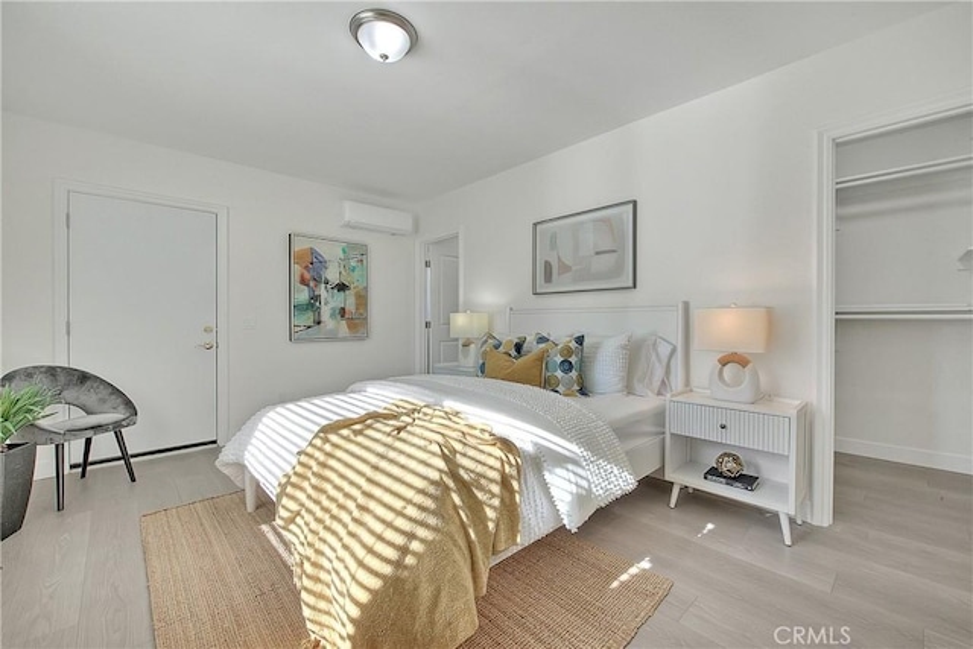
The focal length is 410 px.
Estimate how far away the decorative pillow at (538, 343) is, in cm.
300.4
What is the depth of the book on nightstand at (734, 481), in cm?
214.8
